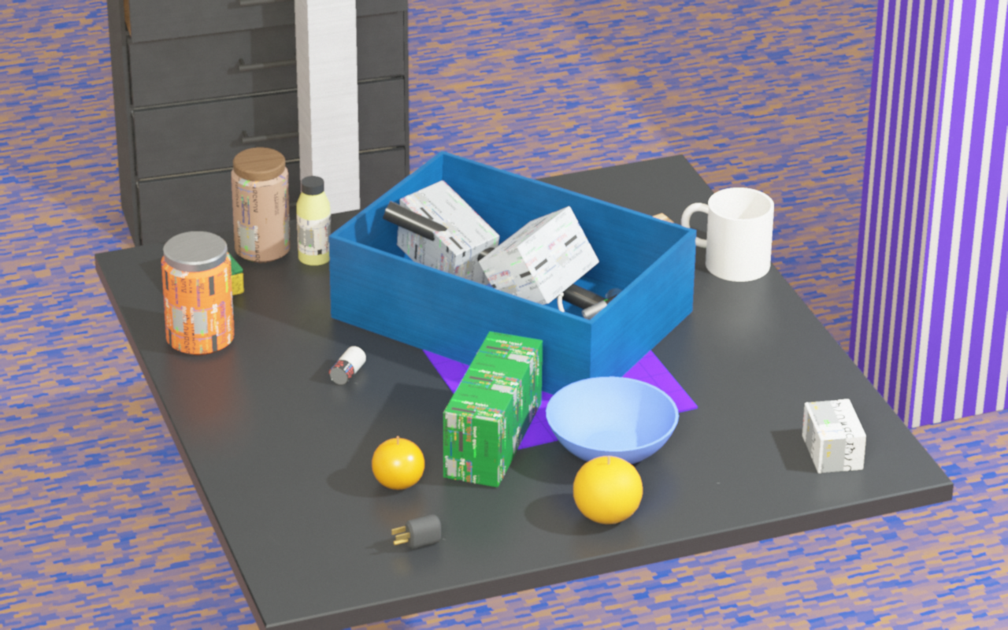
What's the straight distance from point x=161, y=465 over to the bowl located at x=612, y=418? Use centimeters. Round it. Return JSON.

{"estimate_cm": 146}

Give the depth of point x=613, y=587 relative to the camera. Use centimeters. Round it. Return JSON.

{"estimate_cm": 459}

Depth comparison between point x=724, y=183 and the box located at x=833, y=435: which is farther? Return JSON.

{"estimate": "point x=724, y=183"}

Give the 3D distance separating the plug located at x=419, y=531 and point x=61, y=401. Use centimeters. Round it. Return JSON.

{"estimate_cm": 179}

